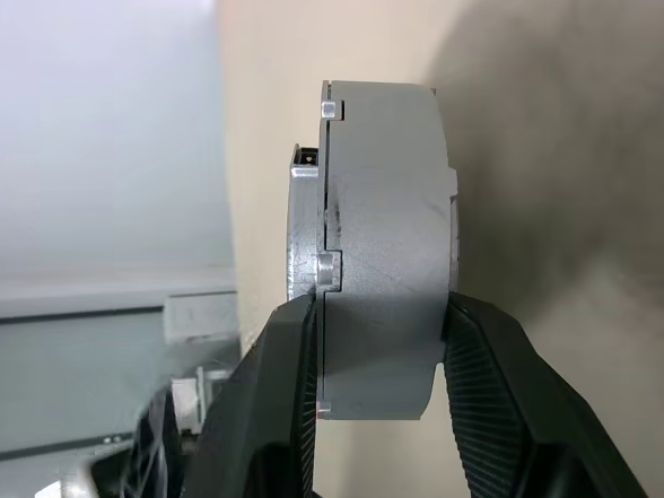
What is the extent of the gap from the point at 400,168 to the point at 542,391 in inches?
1.92

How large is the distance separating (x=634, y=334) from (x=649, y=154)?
3.9 cm

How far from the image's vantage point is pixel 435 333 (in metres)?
0.09

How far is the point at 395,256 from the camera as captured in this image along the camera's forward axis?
0.284 feet

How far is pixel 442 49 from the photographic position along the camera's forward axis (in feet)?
0.53

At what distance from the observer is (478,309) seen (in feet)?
0.26

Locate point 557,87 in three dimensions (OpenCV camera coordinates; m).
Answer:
(0.057, -0.041, 0.112)

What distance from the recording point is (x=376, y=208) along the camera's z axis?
0.09 metres

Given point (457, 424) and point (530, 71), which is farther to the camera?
point (530, 71)

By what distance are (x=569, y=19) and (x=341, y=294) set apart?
8.8 centimetres

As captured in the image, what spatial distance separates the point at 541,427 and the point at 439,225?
0.04 meters

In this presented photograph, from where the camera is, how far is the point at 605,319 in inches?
4.09

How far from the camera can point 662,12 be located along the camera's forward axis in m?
0.09

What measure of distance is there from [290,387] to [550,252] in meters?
0.09

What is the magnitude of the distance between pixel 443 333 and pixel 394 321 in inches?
0.40

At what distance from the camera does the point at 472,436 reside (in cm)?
7.7

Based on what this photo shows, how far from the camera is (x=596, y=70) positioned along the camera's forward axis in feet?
0.34

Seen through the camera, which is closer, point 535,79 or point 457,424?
point 457,424

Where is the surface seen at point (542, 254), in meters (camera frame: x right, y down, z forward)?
(0.056, 0.002, 0.119)

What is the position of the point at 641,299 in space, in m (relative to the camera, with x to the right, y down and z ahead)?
(0.067, 0.011, 0.096)
